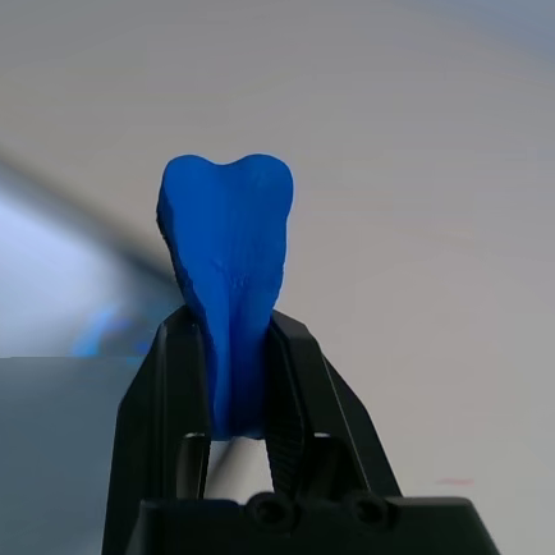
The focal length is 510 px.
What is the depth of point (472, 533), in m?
0.063
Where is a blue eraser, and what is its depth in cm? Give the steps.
Pixel: (221, 212)
Opposite edges: (225, 165), (225, 439)
Size in the image = 439 - 165 = 274 px
Actual size ≈ 6.6 cm
Depth = focal length × actual size / size in the image = 510 × 6.6 / 274 = 12.3 cm
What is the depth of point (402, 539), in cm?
6.1
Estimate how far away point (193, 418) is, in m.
0.085
